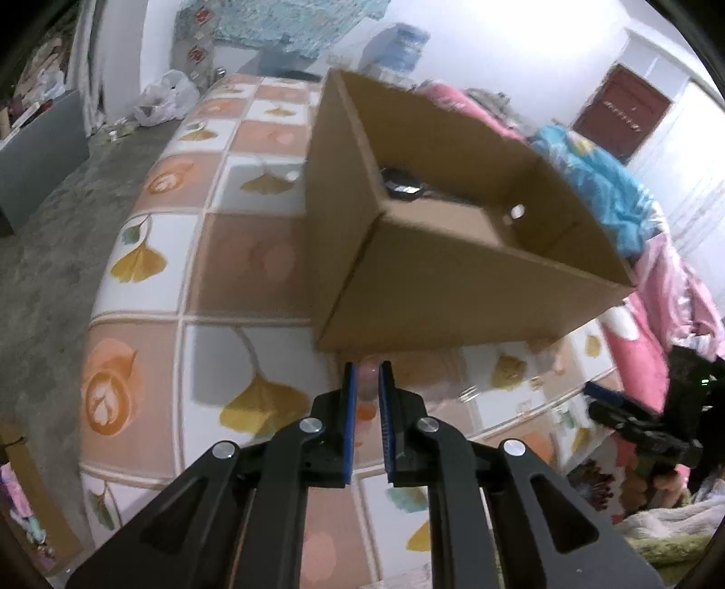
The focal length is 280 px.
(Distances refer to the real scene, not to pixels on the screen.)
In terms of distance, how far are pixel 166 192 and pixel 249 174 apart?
0.086 meters

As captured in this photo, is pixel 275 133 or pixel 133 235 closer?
pixel 133 235

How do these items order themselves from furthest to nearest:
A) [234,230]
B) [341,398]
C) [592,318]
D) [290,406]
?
[592,318] > [234,230] > [290,406] > [341,398]

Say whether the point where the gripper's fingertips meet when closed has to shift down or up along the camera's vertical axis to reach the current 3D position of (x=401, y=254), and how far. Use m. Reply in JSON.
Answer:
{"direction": "up", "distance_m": 0.053}

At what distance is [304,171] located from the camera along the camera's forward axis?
10.44 inches

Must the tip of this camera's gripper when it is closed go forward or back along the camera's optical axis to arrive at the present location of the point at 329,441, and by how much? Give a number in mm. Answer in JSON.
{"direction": "back", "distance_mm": 54}

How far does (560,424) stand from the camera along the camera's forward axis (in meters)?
0.209

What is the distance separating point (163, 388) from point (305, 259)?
138 mm

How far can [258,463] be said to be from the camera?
67 millimetres

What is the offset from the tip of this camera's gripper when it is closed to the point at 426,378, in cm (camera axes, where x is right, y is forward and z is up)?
(4.5, 6.1, -1.7)

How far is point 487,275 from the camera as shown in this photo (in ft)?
0.370

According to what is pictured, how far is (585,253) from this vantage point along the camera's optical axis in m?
0.247

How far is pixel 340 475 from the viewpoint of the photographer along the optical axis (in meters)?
0.067

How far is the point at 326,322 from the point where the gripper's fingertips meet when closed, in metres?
0.034

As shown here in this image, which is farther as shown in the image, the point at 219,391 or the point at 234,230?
the point at 234,230

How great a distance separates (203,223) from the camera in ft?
0.629

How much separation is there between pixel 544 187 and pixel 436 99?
0.668 m

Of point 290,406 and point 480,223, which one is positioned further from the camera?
point 480,223

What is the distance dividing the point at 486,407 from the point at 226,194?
0.286 m

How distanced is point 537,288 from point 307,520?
0.593ft

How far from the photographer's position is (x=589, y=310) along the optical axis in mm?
197

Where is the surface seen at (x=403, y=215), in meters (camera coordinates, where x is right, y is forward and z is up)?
(0.042, 0.274, 0.092)

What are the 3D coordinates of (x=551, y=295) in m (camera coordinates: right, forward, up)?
(0.117, 0.144, 0.006)

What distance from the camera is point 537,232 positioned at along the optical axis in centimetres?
31.5

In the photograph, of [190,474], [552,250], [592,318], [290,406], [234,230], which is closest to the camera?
[190,474]

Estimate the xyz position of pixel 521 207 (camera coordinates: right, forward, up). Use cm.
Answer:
(23.0, 33.9, 14.1)

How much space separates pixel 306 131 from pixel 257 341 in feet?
0.996
